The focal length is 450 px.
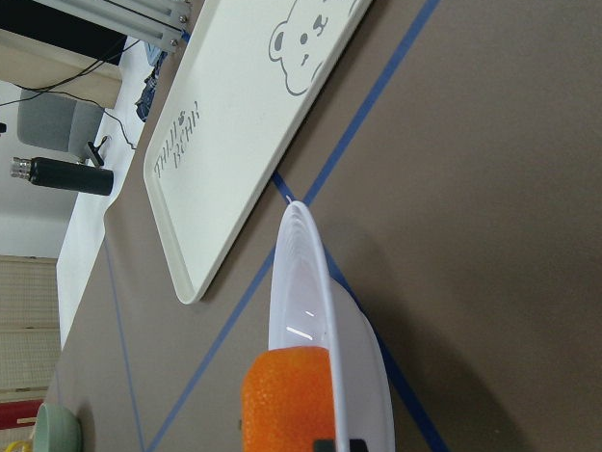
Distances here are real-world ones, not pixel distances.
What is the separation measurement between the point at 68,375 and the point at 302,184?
0.757 metres

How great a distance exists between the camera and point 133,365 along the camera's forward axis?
0.596 meters

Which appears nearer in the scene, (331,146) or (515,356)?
(515,356)

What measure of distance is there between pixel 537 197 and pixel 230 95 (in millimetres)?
334

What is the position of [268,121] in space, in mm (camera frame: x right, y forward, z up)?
(-29, 396, 93)

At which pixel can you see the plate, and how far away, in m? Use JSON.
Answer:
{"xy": [306, 282], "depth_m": 0.281}

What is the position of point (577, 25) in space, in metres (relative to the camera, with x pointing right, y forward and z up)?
(0.126, 0.202, 0.092)

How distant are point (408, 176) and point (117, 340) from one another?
54.9 cm

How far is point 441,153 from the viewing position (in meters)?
0.252

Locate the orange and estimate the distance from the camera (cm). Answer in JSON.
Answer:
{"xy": [288, 398], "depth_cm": 18.1}

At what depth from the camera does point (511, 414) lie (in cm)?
20.5

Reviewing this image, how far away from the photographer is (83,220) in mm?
1376

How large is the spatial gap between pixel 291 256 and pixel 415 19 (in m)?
0.170

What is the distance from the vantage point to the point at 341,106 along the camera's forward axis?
32.4cm

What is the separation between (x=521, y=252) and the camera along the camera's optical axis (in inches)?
8.28

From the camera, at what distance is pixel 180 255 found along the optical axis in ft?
1.667

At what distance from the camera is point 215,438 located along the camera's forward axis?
41.1cm

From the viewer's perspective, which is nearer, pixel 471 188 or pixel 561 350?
pixel 561 350

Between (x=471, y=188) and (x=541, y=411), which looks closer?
(x=541, y=411)
